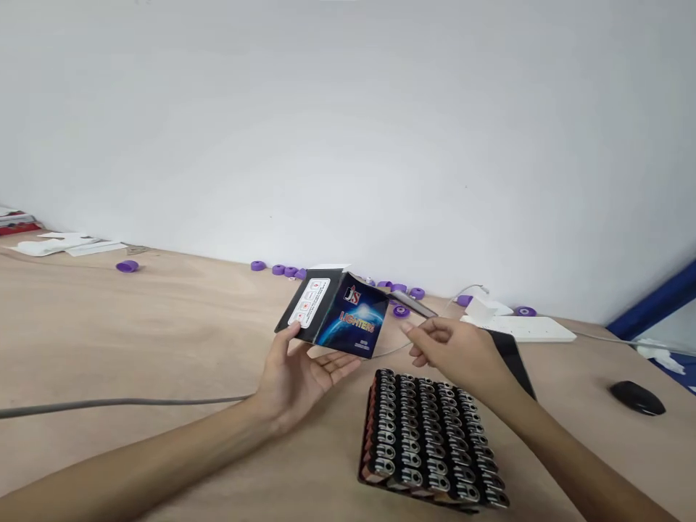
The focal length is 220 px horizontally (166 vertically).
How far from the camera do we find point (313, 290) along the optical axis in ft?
1.007

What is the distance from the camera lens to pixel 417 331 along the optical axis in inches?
10.29

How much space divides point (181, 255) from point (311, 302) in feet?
2.203

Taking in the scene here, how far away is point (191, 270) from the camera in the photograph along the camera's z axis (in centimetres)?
63.0

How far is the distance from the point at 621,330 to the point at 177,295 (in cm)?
111.3

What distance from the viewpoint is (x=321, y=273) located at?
0.316 metres

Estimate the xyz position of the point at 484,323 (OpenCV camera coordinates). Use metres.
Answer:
(0.298, 0.179, 0.502)

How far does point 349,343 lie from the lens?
0.934ft

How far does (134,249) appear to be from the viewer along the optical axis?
0.722 m

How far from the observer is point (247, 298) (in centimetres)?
54.4

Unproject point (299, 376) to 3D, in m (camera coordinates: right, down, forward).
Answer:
(-0.059, 0.186, 0.273)

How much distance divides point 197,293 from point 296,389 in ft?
1.417

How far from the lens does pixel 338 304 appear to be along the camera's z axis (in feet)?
0.914

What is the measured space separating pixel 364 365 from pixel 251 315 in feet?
0.888

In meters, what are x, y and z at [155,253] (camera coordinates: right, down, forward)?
(-0.634, -0.033, 0.719)

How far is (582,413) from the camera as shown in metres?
0.349

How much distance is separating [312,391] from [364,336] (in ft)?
0.336
